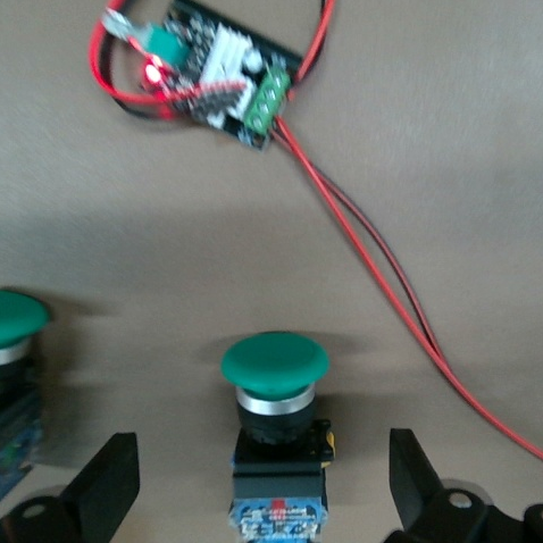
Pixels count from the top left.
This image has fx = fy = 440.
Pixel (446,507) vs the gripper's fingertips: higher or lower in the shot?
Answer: lower
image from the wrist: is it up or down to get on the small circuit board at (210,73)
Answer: up
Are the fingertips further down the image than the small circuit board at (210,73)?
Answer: yes
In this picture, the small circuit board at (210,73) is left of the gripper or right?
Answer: left
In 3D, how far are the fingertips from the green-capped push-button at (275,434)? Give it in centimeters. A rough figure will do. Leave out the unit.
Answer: 1
